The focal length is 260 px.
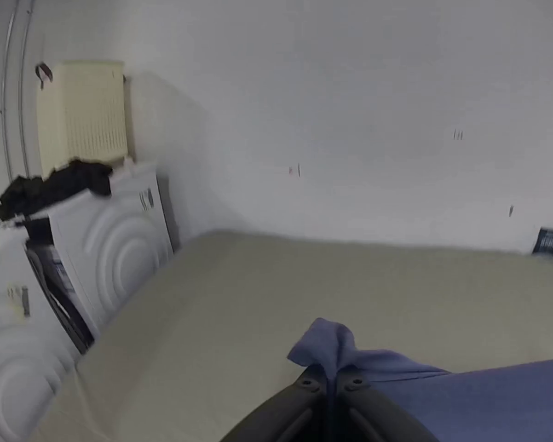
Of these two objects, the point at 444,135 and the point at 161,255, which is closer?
the point at 444,135

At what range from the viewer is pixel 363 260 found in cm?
86.4

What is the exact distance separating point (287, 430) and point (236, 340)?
0.565m

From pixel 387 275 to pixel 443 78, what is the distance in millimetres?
775

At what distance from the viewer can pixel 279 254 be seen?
3.077 feet

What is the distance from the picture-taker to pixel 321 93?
36.04 inches

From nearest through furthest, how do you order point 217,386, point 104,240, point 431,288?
point 217,386
point 431,288
point 104,240

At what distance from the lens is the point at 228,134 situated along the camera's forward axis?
1.069 metres

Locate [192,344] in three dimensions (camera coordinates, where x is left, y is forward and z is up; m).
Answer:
(0.215, 0.568, -0.286)

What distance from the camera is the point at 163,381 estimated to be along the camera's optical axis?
469 mm

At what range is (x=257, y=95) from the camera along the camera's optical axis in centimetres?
98.0

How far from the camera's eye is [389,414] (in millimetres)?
59

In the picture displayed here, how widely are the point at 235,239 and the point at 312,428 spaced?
102.5 centimetres

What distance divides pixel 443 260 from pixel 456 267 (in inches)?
2.37

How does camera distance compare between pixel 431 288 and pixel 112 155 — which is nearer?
pixel 431 288

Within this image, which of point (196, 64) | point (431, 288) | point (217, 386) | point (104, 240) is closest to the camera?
point (217, 386)

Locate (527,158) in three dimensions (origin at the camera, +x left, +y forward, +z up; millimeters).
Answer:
(-1021, 733, 321)

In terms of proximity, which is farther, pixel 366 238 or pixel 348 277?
pixel 366 238

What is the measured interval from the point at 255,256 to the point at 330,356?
838mm

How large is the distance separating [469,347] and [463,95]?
897 mm

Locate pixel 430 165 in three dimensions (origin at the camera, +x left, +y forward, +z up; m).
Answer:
(-0.587, 0.887, 0.236)

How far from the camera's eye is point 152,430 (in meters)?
0.360

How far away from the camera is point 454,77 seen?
741mm
